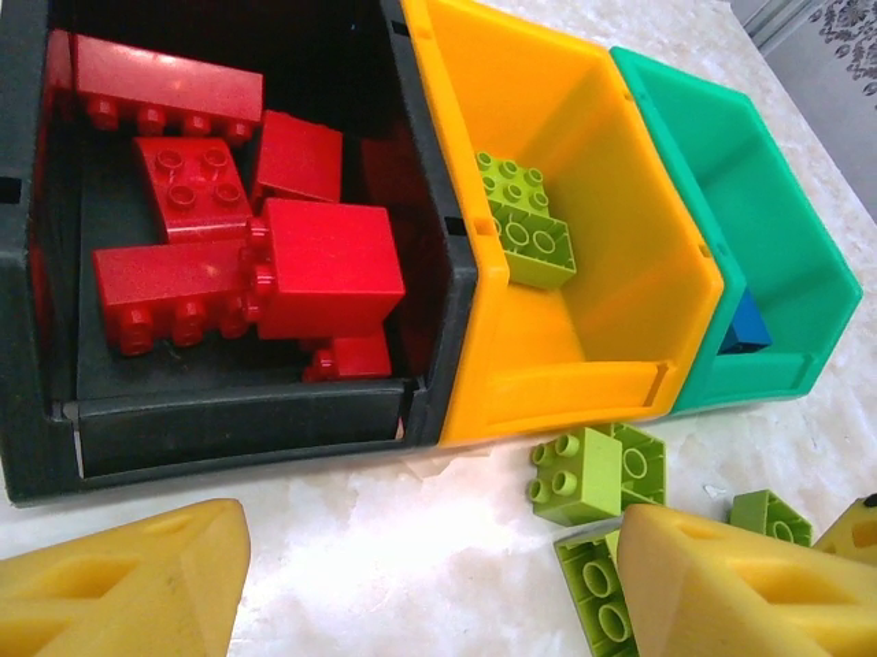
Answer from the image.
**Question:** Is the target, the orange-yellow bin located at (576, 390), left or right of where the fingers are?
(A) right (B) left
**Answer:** A

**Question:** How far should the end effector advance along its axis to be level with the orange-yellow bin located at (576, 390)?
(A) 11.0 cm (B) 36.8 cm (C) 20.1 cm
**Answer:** A

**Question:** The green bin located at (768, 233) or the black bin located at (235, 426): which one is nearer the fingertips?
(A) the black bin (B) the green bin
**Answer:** A

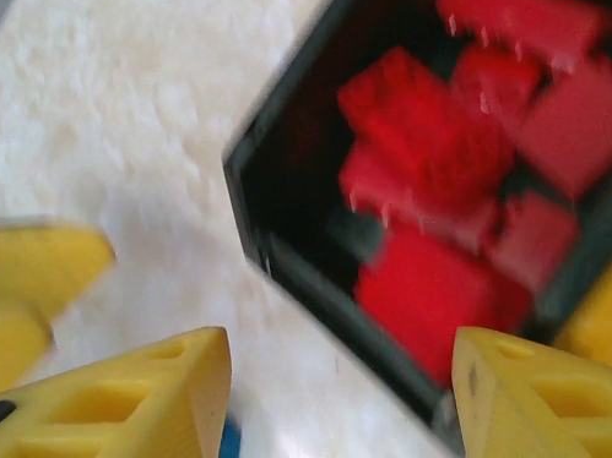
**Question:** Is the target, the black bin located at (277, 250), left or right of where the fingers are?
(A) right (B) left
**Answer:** B

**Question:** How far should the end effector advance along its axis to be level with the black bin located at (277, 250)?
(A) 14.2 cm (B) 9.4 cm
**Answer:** B

